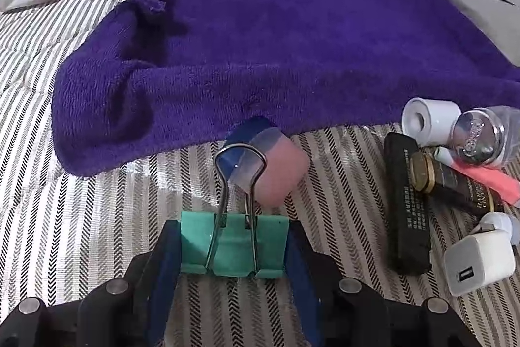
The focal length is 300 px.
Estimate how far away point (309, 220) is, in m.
0.13
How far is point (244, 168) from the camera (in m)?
0.12
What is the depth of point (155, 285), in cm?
7.5
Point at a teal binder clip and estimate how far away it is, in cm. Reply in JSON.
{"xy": [222, 244], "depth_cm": 11.1}
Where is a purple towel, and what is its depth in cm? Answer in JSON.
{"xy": [222, 37], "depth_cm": 20.8}
